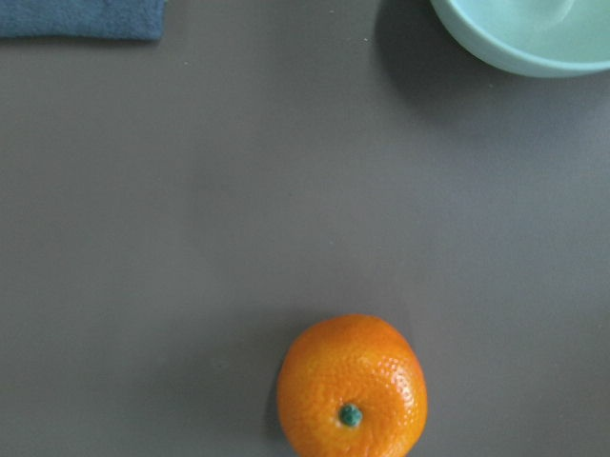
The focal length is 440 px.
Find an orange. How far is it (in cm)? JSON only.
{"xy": [353, 399], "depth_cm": 18.7}
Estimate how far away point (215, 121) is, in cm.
24.8
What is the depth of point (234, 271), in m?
0.25
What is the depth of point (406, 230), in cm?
24.2
